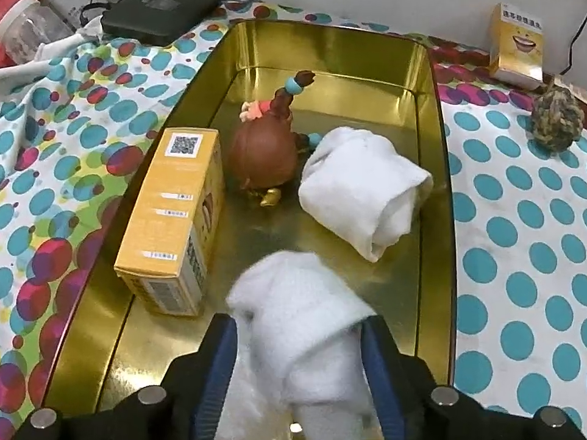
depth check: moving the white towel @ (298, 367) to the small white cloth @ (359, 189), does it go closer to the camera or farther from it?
farther
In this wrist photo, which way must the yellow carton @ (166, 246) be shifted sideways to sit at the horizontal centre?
right
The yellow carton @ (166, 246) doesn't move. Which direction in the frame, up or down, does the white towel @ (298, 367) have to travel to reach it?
up
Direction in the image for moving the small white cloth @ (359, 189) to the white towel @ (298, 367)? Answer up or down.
down
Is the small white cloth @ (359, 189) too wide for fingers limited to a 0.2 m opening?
nope
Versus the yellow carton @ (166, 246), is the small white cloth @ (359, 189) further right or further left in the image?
right
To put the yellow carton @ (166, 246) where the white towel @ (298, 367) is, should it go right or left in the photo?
right
